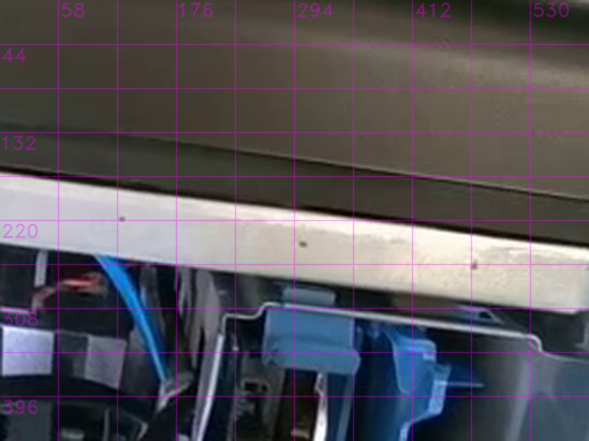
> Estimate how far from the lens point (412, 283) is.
14.6 centimeters
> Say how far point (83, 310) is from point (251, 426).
6.0 centimeters
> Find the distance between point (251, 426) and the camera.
16.8 centimeters
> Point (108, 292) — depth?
20.7 centimeters
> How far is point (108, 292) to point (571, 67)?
11.3 centimeters
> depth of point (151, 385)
21.3 centimeters
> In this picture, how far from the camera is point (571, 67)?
14.6 centimeters
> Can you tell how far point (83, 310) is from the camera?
20.7 centimeters
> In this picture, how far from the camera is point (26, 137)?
13.2 centimeters
